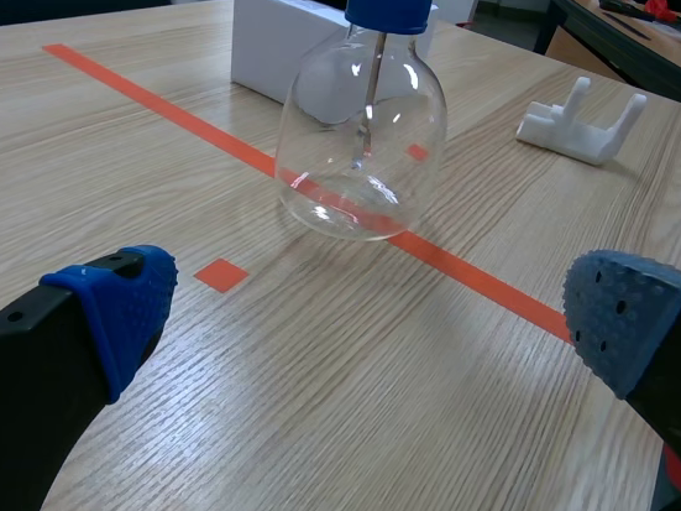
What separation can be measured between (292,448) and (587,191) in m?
0.326

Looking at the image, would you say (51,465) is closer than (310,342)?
Yes

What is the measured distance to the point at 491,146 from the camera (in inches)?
16.77

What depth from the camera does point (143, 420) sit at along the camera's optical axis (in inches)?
6.83

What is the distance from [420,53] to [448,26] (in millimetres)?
331

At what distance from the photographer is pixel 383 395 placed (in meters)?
0.203

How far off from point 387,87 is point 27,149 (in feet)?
0.738

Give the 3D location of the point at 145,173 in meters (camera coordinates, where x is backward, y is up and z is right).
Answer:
(-0.298, 0.051, -0.121)

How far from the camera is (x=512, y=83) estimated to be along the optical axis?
57.8 cm

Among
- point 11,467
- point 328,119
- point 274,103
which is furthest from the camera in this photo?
point 274,103

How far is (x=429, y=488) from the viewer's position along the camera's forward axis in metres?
0.175

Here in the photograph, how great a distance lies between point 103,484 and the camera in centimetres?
15.3

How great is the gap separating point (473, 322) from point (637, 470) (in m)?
0.091

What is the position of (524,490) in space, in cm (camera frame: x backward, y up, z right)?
(-18.1, -8.9, 6.9)

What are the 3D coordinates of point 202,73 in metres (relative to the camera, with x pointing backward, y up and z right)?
(-0.437, 0.163, -0.125)

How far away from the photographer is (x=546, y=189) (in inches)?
14.99

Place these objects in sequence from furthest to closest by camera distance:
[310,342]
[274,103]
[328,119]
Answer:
[274,103] → [328,119] → [310,342]

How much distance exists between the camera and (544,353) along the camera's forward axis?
0.789 ft

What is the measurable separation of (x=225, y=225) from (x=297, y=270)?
0.051 m

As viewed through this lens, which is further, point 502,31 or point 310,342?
point 502,31

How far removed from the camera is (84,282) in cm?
7.9

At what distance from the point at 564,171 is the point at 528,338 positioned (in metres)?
0.221

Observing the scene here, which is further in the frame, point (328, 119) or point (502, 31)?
point (502, 31)
